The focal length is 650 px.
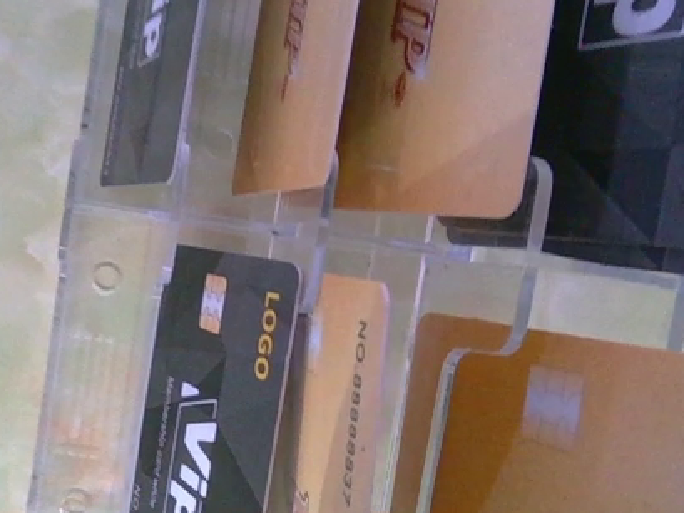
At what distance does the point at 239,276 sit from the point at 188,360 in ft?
0.08

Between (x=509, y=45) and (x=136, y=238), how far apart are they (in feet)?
0.36

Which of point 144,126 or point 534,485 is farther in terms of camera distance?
point 144,126

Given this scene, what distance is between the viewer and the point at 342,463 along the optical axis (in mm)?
88

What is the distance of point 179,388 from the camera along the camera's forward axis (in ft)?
0.44

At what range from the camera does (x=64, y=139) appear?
167 mm

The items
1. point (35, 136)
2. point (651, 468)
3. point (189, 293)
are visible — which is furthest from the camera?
point (35, 136)

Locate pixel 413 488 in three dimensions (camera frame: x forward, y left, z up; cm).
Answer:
(10.6, -1.2, -3.8)

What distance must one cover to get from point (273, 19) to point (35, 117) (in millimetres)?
70

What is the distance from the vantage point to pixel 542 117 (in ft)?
0.34

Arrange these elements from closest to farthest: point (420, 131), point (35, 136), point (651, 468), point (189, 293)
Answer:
point (651, 468) < point (420, 131) < point (189, 293) < point (35, 136)

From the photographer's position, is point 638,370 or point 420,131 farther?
point 420,131

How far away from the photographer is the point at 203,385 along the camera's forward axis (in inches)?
4.97

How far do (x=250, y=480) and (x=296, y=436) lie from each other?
16 millimetres

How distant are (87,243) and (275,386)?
86mm

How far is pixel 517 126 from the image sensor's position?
3.65 inches

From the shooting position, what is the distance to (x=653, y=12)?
94 millimetres

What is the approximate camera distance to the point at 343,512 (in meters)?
0.09

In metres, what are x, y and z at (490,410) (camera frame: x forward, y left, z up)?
(0.099, -0.022, -0.023)

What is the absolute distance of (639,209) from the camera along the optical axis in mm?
91

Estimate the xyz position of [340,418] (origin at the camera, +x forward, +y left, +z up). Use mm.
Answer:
(90, 0, -23)

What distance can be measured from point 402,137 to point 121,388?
10.7cm

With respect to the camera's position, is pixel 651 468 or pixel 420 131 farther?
pixel 420 131
